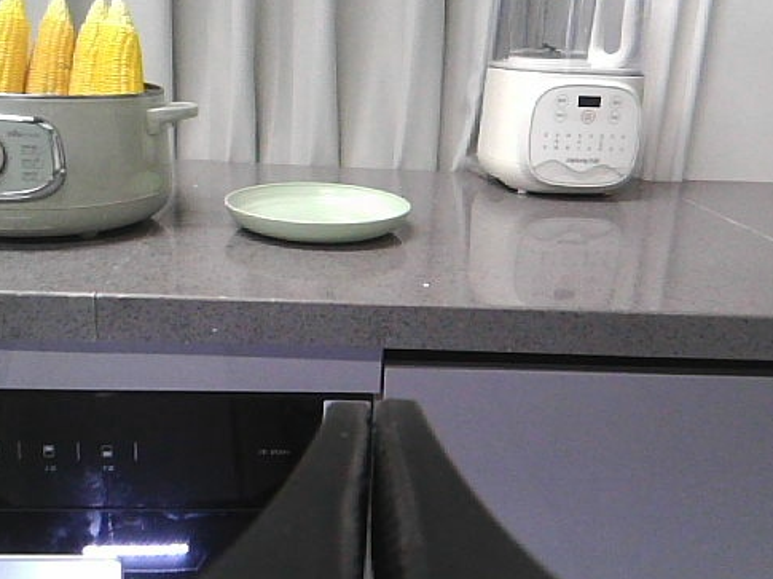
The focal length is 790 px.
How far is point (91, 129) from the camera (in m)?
0.708
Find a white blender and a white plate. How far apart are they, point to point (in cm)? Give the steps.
White blender: at (561, 96), depth ≈ 101.9 cm
White plate: at (289, 200), depth ≈ 90.4 cm
Gap across the image ≈ 36.5 cm
Depth gap = 101.9 − 90.4 = 11.5 cm
Total distance = √(gap across the image² + depth gap²) = √(36.5² + 11.5²) = 38.3 cm
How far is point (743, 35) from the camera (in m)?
1.229
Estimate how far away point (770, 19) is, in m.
1.224
